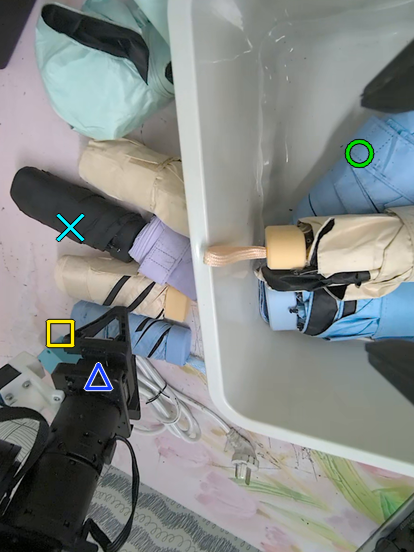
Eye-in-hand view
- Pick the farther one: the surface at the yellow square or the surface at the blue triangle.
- The surface at the yellow square
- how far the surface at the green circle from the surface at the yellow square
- 489 mm
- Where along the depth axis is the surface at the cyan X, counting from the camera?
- 356 mm
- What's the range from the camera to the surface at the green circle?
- 228 mm
